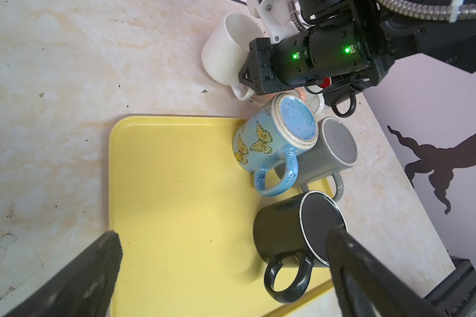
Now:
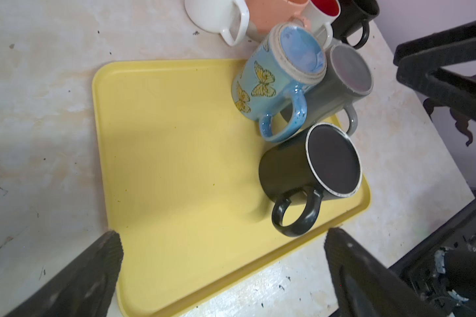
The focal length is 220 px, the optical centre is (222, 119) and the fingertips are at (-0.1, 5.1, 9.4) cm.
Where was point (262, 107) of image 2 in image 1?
[259, 162]
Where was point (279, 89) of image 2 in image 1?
[275, 148]
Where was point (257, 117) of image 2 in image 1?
[253, 169]
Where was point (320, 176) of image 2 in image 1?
[311, 244]
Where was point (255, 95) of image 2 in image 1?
[253, 150]
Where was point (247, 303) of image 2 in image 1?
out of view
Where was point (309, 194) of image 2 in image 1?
[300, 260]
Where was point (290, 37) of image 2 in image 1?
[288, 106]
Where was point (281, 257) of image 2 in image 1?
out of view
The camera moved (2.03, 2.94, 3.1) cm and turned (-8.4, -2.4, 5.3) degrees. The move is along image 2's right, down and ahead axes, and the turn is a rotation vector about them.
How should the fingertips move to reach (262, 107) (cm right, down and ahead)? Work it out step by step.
In image 1: (259, 162)
Lens distortion: small, but non-square pixels can throw off triangulation
Depth by eye ≈ 30.8 cm
Right of the camera = (x - centre x) * depth / focal length = (262 - 222) * 30.8 / 220 = 5.6 cm
Down from the camera = (y - centre y) * depth / focal length = (107 - 119) * 30.8 / 220 = -1.7 cm
From the fingertips = (right, down, depth) - fingertips = (5.6, -1.7, 30.8) - (-0.1, 5.1, 9.4) = (5.7, -6.8, 21.4) cm
Between the fingers? no
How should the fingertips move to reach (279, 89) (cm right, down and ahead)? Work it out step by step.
In image 1: (275, 148)
Lens distortion: small, but non-square pixels can throw off triangulation
Depth by eye ≈ 27.1 cm
Right of the camera ≈ 7.0 cm
Down from the camera ≈ -3.5 cm
From the fingertips = (right, down, depth) - fingertips = (7.0, -3.5, 27.1) - (-0.1, 5.1, 9.4) = (7.1, -8.6, 17.7) cm
Between the fingers? no
